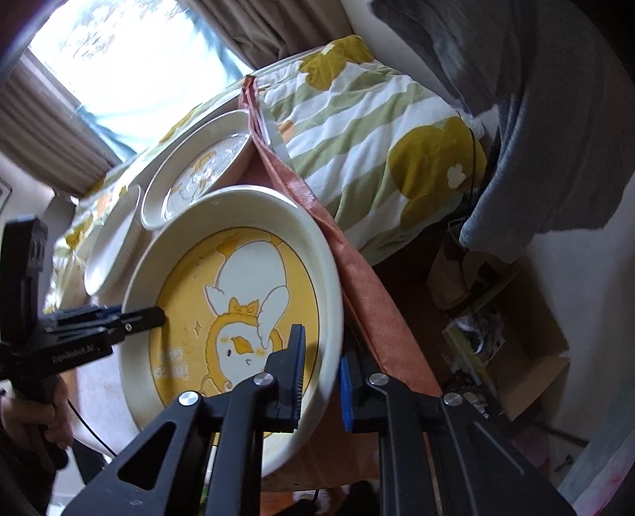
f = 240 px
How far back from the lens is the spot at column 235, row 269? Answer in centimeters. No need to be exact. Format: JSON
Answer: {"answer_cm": 18}
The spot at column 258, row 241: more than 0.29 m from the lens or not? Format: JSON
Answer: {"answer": false}
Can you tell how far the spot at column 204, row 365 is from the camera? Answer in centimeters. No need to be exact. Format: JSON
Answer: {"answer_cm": 17}
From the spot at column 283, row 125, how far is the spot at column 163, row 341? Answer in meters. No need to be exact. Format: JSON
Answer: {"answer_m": 0.63}
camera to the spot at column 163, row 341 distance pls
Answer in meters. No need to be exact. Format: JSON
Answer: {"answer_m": 0.19}
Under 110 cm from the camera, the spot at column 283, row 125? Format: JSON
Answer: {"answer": true}
